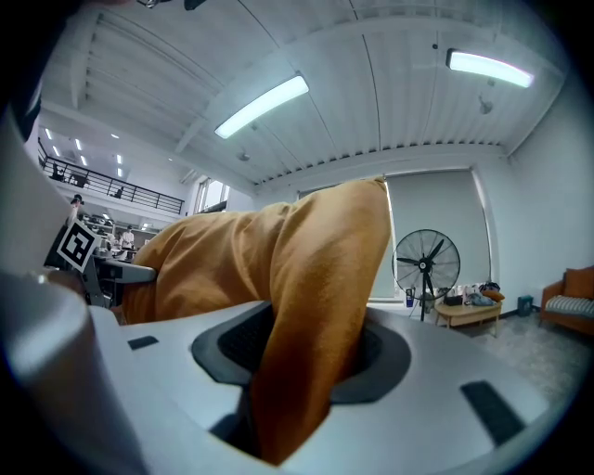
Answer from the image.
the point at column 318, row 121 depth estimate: 5.3ft
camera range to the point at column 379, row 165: 7.2ft
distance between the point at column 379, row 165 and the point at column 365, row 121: 3.1ft
